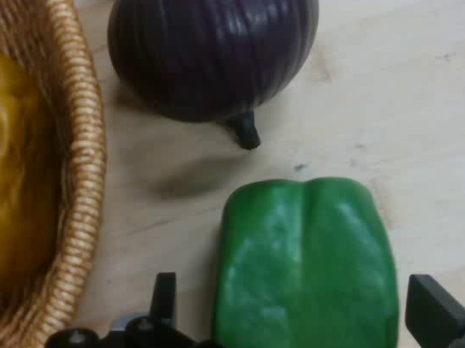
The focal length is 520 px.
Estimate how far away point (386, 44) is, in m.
0.24
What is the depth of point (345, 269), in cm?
17.4
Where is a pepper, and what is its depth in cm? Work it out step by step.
Position in the image: (307, 297)
Edges: (218, 276), (395, 273)
Size in pixels = √((395 - 218)² + (276 - 273)²) = 177 px
Real size ≈ 5.9 cm
Distance = focal length · real size / size in pixels = 520 · 5.9 / 177 = 17.3 cm
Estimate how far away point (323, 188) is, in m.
0.18
